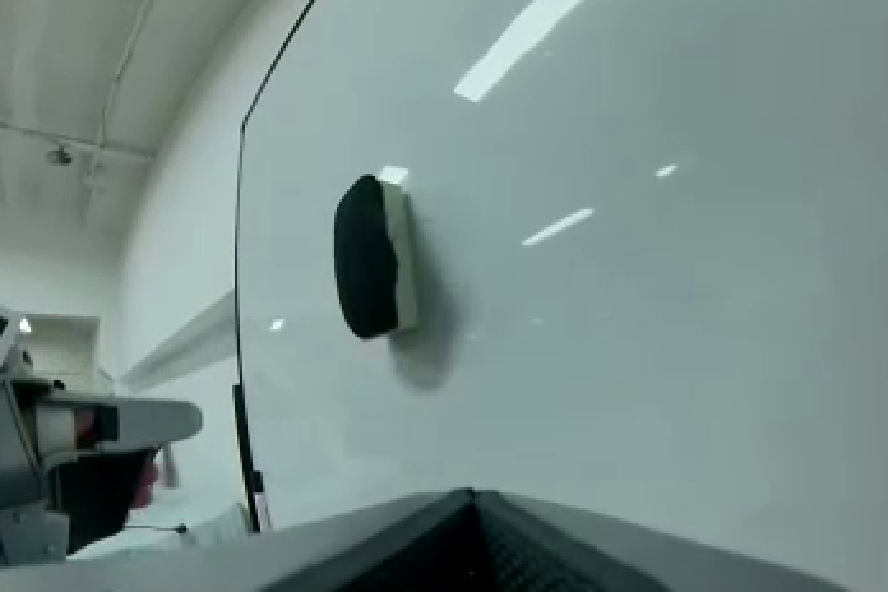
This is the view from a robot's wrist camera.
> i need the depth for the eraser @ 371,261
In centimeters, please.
Roughly 24.7 cm.
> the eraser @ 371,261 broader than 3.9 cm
Yes.
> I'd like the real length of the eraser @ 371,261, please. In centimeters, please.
Roughly 11.1 cm.
